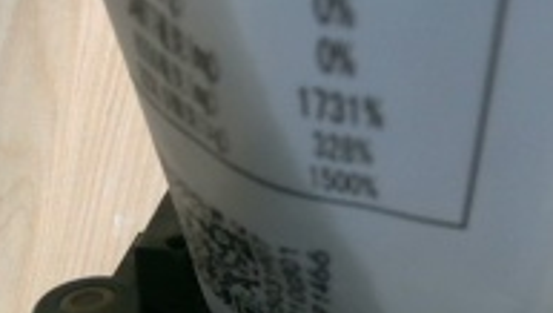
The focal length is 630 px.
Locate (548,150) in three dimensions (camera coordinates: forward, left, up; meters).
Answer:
(0.046, -0.021, 0.000)

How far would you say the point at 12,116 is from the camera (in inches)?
8.68

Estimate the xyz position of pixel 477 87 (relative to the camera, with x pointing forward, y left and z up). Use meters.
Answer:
(0.045, -0.015, 0.005)

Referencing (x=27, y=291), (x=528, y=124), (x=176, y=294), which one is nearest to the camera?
(x=528, y=124)

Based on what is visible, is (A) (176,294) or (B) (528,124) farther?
(A) (176,294)

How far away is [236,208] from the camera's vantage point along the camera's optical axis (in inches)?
2.39

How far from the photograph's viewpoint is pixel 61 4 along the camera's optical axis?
0.22 meters

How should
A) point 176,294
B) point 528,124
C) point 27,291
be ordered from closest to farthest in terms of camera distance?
point 528,124
point 176,294
point 27,291

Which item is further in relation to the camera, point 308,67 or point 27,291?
point 27,291

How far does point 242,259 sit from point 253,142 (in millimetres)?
17

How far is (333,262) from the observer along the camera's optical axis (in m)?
0.06

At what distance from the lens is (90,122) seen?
259 mm

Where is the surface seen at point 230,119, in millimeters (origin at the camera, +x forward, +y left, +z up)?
(54, 4, 3)

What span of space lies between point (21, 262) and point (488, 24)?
0.813 ft

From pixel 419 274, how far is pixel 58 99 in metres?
0.21

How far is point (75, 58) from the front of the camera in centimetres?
23.7

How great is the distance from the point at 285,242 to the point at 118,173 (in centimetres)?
24.5

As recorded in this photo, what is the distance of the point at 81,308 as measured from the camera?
0.237ft

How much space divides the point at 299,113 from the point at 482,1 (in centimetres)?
1.7

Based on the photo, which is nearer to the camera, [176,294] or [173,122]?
[173,122]

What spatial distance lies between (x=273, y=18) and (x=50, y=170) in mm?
221

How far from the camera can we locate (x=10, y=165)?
22.8 cm

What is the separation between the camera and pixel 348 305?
6.3 cm
